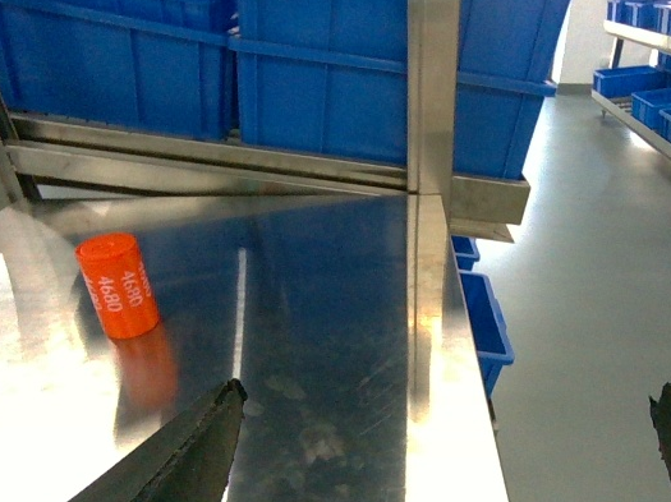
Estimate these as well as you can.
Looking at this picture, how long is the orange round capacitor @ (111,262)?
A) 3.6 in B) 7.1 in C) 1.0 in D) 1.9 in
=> A
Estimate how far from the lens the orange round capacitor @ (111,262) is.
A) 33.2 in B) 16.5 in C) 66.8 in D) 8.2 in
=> B
